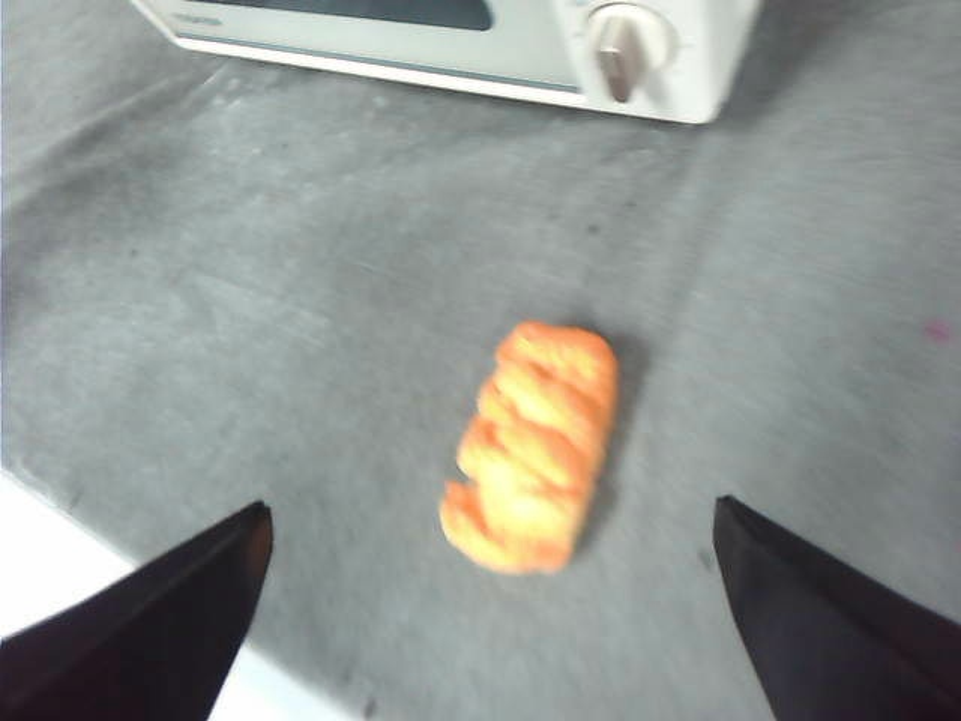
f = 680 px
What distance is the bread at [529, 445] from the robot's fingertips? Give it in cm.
15.7
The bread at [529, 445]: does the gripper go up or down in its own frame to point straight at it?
down
